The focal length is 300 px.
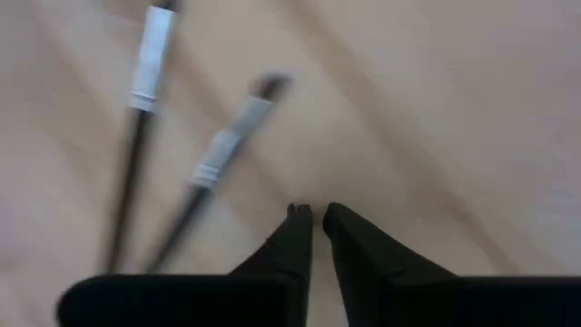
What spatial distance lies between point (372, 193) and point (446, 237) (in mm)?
31

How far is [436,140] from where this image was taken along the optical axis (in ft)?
0.332

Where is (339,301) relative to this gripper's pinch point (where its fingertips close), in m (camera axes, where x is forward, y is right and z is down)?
(0.001, 0.007, 0.033)

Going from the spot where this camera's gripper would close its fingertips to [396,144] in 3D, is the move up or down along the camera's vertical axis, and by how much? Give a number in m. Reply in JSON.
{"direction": "up", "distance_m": 0.026}

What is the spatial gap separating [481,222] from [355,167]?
0.049 metres

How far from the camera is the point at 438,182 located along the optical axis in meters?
0.102

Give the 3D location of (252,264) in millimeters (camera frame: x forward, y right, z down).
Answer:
(62, -8, 21)

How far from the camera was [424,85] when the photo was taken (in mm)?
100

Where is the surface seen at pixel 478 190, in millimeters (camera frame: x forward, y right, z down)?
(100, 65, 9)

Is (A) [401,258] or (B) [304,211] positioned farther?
(B) [304,211]

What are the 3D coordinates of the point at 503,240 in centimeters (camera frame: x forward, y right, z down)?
(10.4, 7.6, 2.7)

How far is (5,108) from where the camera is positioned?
4.92 inches

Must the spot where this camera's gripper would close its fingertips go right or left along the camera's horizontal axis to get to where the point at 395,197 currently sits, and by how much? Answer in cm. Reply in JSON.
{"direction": "right", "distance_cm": 2.7}

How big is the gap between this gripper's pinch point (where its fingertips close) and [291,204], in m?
0.011

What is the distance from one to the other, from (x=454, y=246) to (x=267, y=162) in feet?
0.247

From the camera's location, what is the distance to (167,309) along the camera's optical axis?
3.5 centimetres

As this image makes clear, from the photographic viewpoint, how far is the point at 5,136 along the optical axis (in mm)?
126

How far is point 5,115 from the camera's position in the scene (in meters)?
0.125

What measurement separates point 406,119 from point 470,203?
3.7cm

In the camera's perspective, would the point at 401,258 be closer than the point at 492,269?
Yes

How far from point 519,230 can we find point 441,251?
0.088ft

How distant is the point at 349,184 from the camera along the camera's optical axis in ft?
0.355

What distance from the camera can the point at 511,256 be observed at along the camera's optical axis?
0.104 meters

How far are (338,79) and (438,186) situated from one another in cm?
5.2
